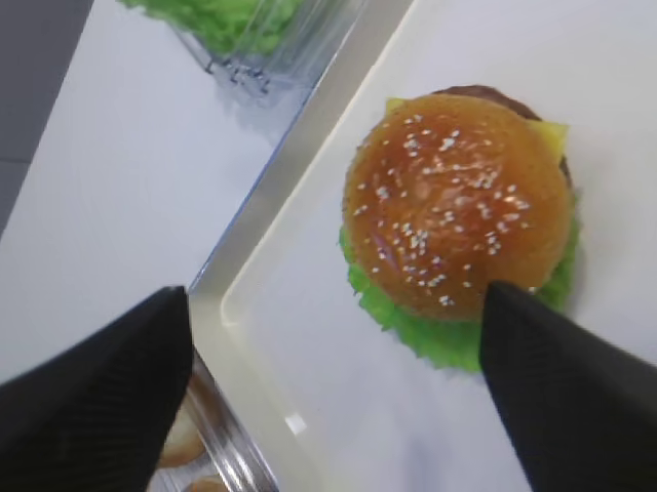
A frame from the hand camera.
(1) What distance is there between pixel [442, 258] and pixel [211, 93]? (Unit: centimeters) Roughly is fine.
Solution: They're about 26 cm apart.
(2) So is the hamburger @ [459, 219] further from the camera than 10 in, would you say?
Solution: no
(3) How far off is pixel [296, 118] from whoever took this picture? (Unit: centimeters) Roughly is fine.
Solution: Somewhere near 29 cm.
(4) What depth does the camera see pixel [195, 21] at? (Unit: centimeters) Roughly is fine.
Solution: Pixel [195, 21] sits about 26 cm away.
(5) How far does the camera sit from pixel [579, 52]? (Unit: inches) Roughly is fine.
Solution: 9 in, roughly.
